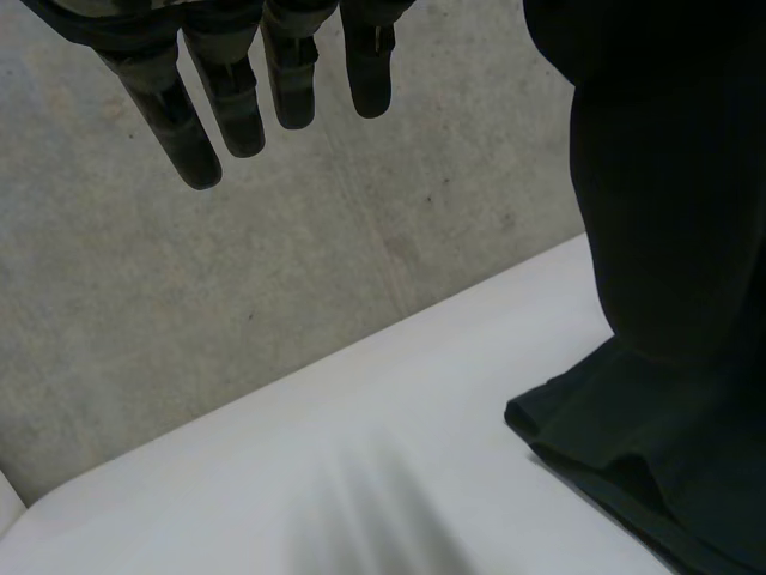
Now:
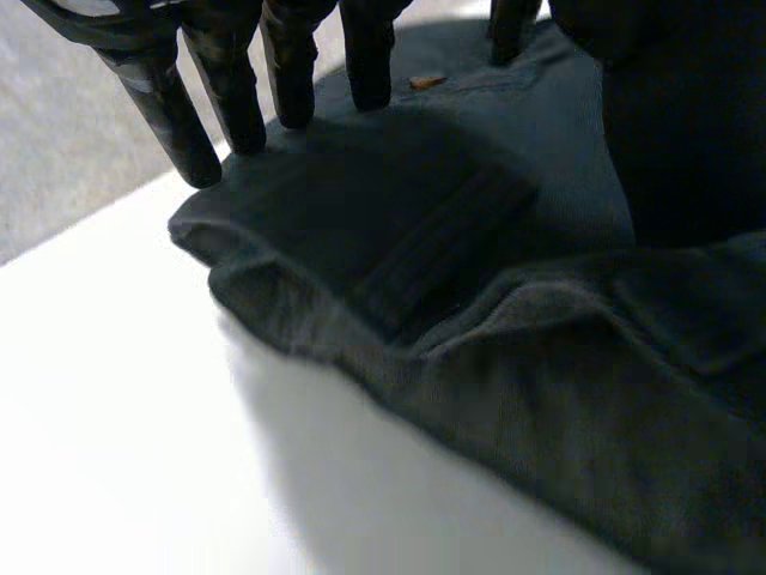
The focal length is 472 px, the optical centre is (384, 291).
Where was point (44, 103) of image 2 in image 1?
[322, 269]
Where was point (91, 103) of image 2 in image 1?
[351, 269]
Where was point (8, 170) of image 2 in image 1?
[288, 315]
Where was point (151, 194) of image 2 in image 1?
[383, 343]
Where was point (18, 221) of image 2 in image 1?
[284, 352]
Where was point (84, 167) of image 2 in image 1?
[336, 315]
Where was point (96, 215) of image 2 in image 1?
[338, 353]
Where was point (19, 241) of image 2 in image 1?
[281, 367]
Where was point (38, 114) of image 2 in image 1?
[316, 276]
